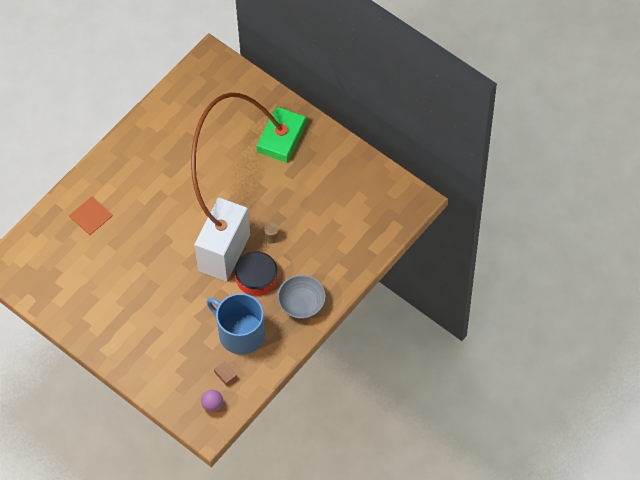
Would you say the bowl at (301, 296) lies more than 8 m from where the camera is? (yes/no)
no
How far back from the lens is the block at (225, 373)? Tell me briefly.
The camera is 3.86 m from the block at (225, 373).
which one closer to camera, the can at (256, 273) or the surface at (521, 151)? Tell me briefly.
That's the can at (256, 273).
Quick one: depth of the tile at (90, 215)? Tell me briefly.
The depth is 4.04 m.
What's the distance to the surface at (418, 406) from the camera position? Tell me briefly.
4.75 m from the camera.
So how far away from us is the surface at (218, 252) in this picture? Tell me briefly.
It's 3.87 m away.
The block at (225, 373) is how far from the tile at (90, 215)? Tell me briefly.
The distance is about 0.46 m.
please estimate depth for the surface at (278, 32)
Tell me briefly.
The camera is 4.27 m from the surface at (278, 32).
